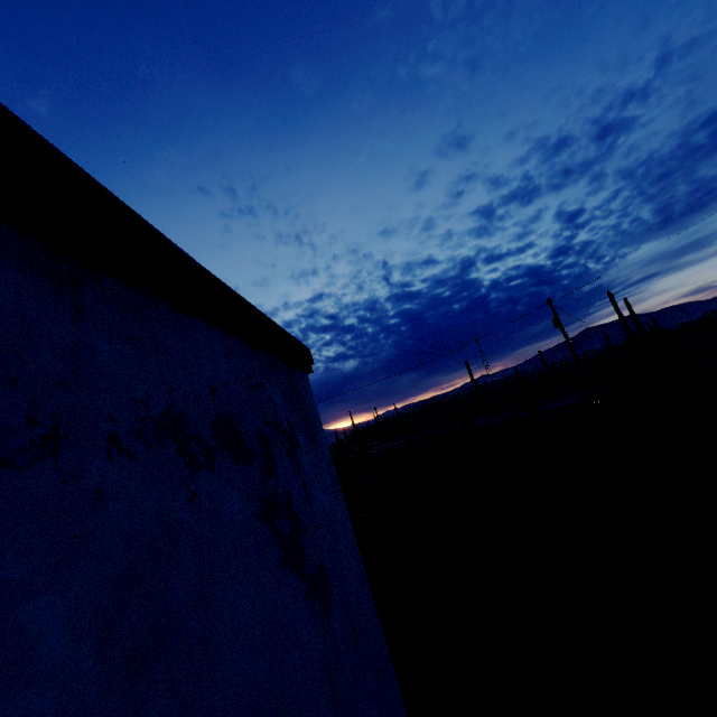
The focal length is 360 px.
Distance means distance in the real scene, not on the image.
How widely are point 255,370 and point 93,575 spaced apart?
5.05ft

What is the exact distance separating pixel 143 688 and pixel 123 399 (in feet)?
2.44

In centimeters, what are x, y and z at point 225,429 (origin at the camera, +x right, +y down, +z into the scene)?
(-62, 33, 167)

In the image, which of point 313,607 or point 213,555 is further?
point 313,607

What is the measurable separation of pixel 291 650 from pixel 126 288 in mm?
1670

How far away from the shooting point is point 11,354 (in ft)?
2.69

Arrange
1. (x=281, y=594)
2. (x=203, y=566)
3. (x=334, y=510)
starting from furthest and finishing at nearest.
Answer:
1. (x=334, y=510)
2. (x=281, y=594)
3. (x=203, y=566)

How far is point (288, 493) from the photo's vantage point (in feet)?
7.08

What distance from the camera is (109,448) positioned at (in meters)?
1.00

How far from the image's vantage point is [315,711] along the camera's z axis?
5.29 ft

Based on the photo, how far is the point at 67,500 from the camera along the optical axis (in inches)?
32.9

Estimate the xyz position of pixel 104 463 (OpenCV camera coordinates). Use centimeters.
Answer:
(-68, 28, 97)

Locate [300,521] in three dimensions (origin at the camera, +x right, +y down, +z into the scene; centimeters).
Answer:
(-35, 100, 220)

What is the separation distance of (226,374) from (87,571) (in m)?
1.13

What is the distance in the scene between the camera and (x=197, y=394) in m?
1.54

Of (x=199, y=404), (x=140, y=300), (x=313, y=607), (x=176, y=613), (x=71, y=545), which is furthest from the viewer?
(x=313, y=607)

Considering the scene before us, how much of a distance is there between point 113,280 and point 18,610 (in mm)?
965

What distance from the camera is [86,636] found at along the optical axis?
78 cm

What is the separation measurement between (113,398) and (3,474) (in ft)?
1.20

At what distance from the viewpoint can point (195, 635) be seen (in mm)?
1076

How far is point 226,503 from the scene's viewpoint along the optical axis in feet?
4.84

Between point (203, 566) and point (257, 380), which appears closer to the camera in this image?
point (203, 566)
